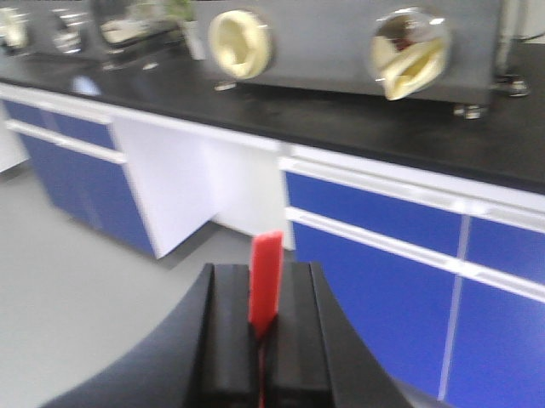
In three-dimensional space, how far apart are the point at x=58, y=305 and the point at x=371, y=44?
About 1433 mm
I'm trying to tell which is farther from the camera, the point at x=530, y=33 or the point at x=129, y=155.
The point at x=129, y=155
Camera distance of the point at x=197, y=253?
About 1738 mm
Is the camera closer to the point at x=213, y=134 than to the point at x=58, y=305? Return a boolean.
True
